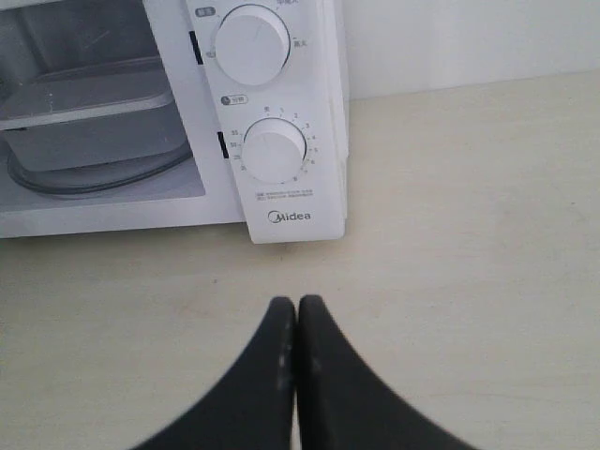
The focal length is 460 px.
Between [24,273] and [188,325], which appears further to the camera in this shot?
[24,273]

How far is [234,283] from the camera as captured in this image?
0.397 metres

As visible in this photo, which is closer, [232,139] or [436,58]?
[232,139]

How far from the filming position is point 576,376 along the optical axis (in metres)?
0.283

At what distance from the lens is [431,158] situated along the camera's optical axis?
512 mm

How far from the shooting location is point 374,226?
430mm

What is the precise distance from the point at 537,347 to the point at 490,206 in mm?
156

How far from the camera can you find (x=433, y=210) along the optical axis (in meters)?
0.436

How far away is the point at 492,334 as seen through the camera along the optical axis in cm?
31.6

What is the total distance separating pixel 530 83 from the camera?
0.628 metres

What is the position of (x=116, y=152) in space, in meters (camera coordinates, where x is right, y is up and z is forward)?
(-0.192, 0.057, 0.491)

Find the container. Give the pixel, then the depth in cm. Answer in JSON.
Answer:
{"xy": [89, 112], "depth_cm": 45.7}

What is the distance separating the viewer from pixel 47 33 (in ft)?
2.048

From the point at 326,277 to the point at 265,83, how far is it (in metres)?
0.166

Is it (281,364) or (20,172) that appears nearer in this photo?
(281,364)

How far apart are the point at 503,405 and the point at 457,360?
0.038m

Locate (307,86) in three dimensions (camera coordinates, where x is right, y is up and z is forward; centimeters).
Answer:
(0.6, 8.0, 31.1)

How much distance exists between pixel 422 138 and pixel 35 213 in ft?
1.395
